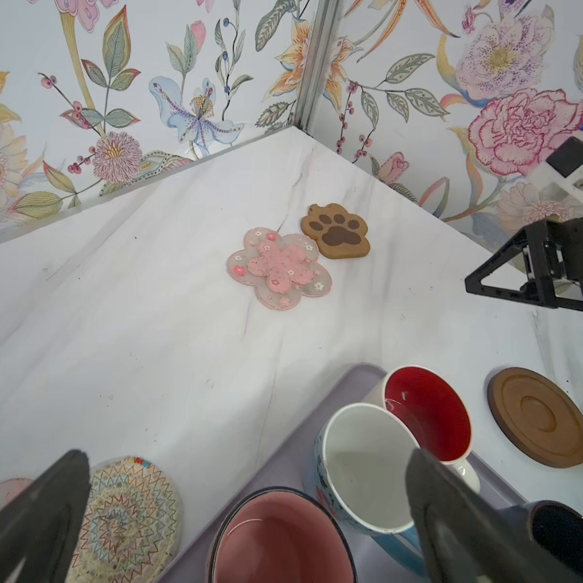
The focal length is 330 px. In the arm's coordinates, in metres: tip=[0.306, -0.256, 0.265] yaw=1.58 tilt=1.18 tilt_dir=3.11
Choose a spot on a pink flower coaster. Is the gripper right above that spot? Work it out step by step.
Pink flower coaster: pixel (276, 264)
Spot straight below the gripper: (222, 530)
Error right in the picture ~ 0.073 m
Error up in the picture ~ 0.322 m
Picture right, in the arm's axes = (cos(yaw), sin(yaw)) = (cos(1.58), sin(1.58)) = (-0.009, 1.000)
Picture up, in the arm's axes = (-sin(yaw), cos(yaw)) = (-1.000, -0.009)
Move = error right * picture right + error up * picture up = 0.073 * (-0.009, 1.000) + 0.322 * (-1.000, -0.009) = (-0.323, 0.070) m
New position = tip + move = (0.306, -0.256) + (-0.323, 0.070) = (-0.017, -0.186) m
Distance to move = sqrt((-0.323)**2 + 0.070**2) = 0.330 m
Lined up (within 0.02 m)? 0.330 >= 0.02, so no
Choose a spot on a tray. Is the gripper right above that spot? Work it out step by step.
Tray: pixel (282, 470)
Spot straight below the gripper: (222, 530)
Error right in the picture ~ 0.063 m
Error up in the picture ~ 0.057 m
Picture right, in the arm's axes = (cos(yaw), sin(yaw)) = (cos(1.58), sin(1.58)) = (-0.009, 1.000)
Picture up, in the arm's axes = (-sin(yaw), cos(yaw)) = (-1.000, -0.009)
Move = error right * picture right + error up * picture up = 0.063 * (-0.009, 1.000) + 0.057 * (-1.000, -0.009) = (-0.058, 0.062) m
New position = tip + move = (0.306, -0.256) + (-0.058, 0.062) = (0.248, -0.194) m
Distance to move = sqrt((-0.058)**2 + 0.062**2) = 0.085 m
Lined up (within 0.02 m)? 0.085 >= 0.02, so no
